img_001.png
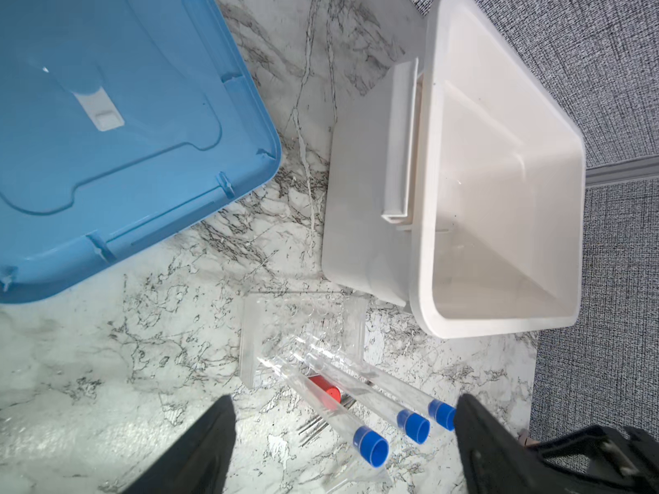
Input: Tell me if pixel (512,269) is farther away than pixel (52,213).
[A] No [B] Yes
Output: [B] Yes
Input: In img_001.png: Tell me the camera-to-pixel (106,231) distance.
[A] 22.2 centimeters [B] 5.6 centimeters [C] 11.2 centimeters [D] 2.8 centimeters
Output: [A] 22.2 centimeters
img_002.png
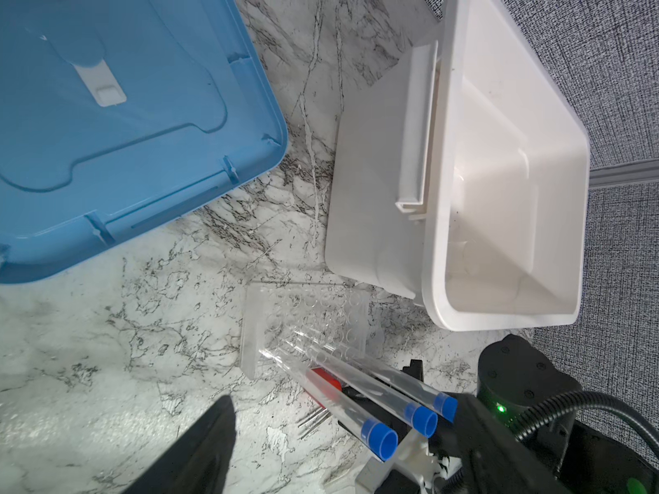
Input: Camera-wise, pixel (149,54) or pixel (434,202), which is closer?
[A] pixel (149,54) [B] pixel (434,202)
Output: [B] pixel (434,202)
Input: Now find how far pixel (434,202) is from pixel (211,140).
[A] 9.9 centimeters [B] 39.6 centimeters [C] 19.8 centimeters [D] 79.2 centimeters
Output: [C] 19.8 centimeters
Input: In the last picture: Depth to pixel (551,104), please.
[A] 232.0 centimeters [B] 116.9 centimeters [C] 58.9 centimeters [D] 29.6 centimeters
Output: [D] 29.6 centimeters
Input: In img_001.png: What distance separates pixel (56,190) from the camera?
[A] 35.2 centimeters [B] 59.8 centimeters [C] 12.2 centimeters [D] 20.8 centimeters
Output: [D] 20.8 centimeters
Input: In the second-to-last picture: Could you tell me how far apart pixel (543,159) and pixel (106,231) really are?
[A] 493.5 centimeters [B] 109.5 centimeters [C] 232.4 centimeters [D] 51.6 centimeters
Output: [D] 51.6 centimeters
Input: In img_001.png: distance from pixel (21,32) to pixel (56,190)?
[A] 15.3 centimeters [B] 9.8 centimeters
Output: [B] 9.8 centimeters
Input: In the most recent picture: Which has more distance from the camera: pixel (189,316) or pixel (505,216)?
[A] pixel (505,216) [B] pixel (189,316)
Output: [A] pixel (505,216)
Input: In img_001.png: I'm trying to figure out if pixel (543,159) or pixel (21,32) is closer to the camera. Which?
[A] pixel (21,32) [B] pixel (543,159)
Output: [A] pixel (21,32)
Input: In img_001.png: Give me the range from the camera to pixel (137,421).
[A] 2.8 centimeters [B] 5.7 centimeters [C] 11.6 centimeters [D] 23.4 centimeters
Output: [D] 23.4 centimeters
